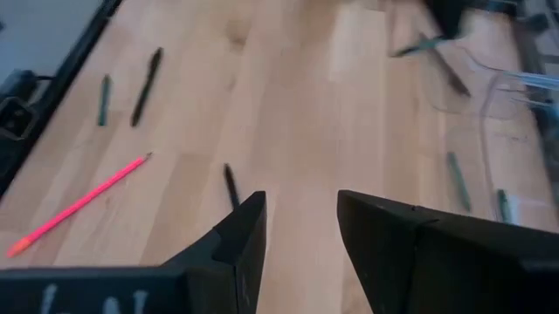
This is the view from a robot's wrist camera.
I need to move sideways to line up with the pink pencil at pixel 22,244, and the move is 12.0 in left.
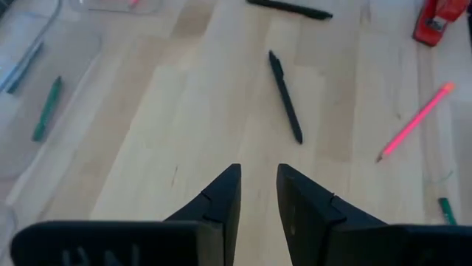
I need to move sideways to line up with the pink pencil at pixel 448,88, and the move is 11.8 in right.
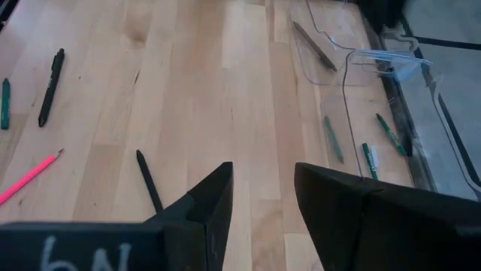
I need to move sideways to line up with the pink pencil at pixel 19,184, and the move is 11.8 in left.
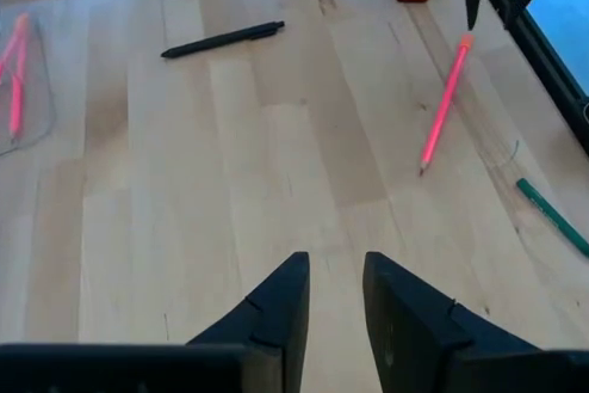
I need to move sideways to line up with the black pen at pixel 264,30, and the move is 2.2 in left.
